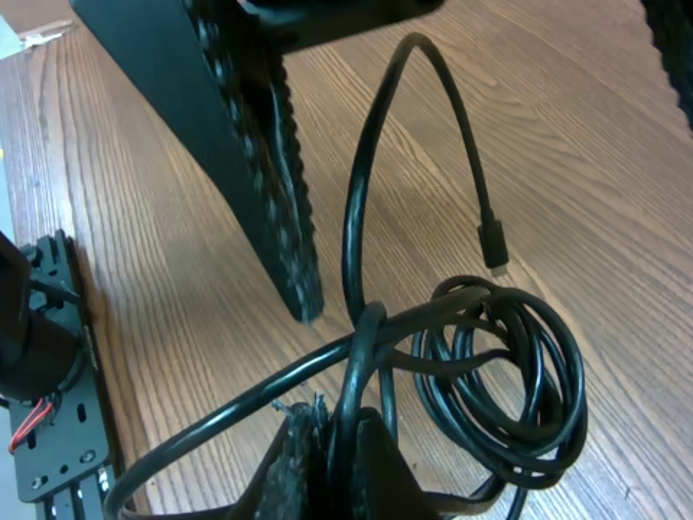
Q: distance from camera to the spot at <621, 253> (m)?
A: From where the picture was taken, the spot at <621, 253> is about 0.401 m away.
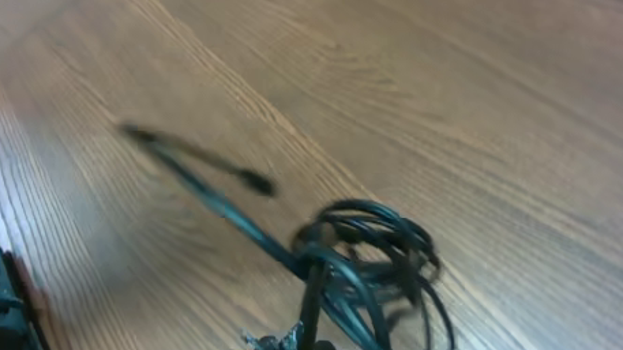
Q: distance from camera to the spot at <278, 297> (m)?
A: From where the picture was taken, the spot at <278, 297> is about 0.432 m away.
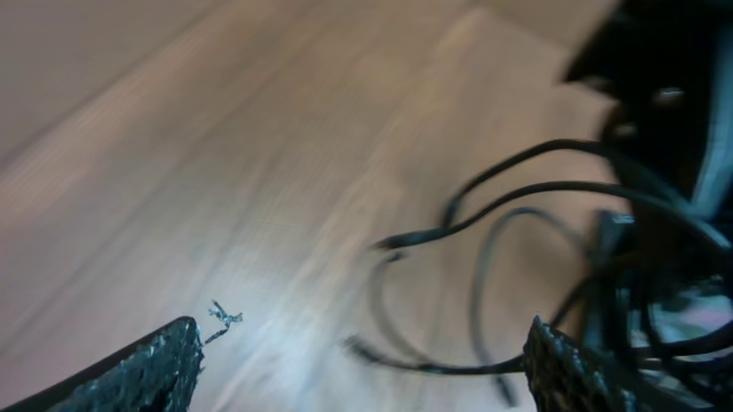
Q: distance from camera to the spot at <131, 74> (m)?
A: From where the picture was taken, the spot at <131, 74> is about 0.548 m away.
